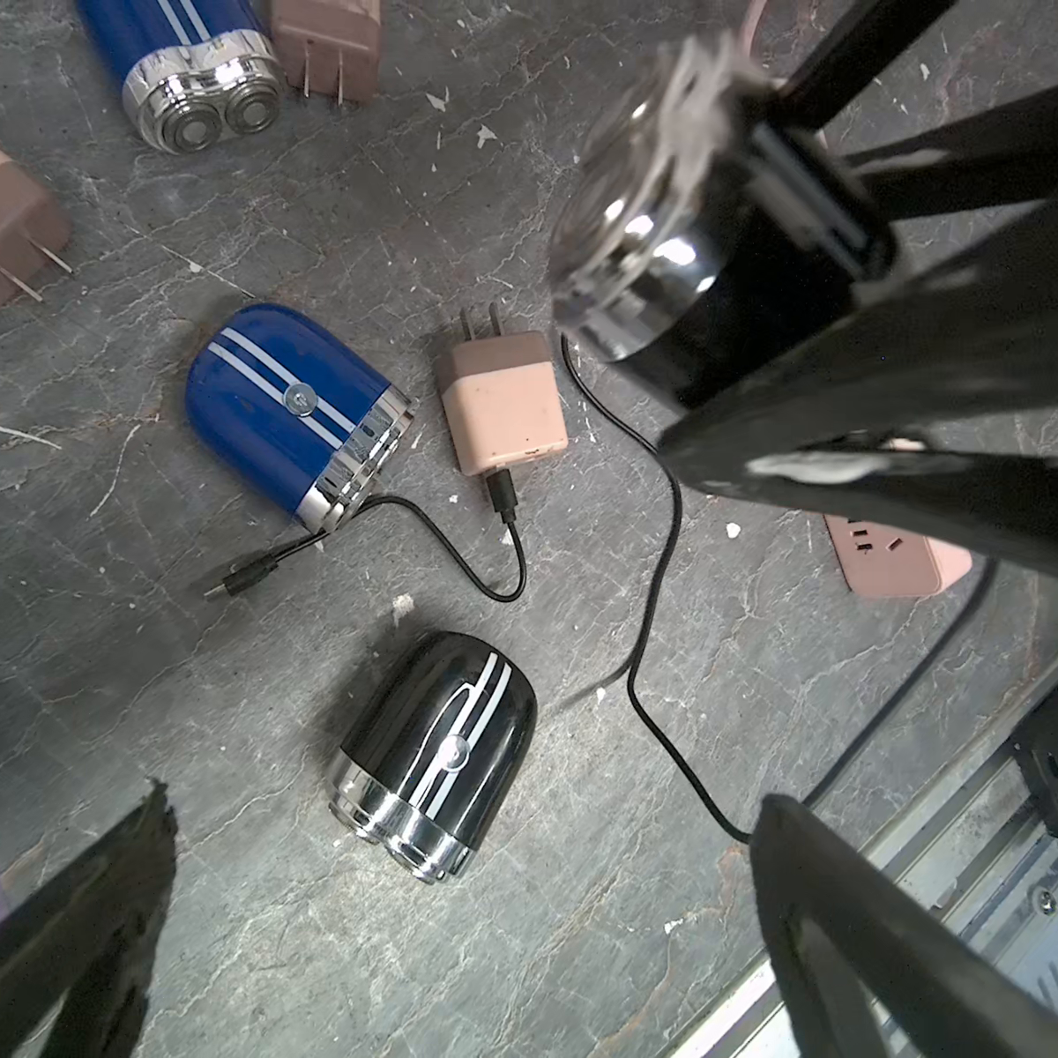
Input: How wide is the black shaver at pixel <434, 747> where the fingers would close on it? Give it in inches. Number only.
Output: 2.1
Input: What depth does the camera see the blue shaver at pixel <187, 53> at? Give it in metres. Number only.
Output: 0.197
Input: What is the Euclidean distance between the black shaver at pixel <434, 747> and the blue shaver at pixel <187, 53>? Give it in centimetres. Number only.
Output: 22.9
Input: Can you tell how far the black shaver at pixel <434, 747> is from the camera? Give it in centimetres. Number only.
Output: 18.8
